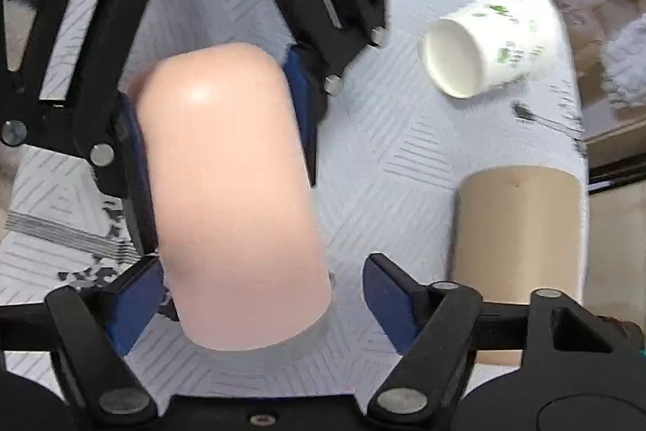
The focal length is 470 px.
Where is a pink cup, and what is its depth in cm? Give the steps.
Pixel: (236, 199)
Edge pixels: (197, 50), (262, 348)
Size in the image = sqrt((262 - 197)^2 + (348 - 50)^2) = 305 px
Real size ≈ 9.9 cm
Depth = focal length * real size / size in the image = 470 * 9.9 / 305 = 15.3 cm
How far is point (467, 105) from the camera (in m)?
0.287
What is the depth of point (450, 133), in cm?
27.5
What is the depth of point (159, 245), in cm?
15.0
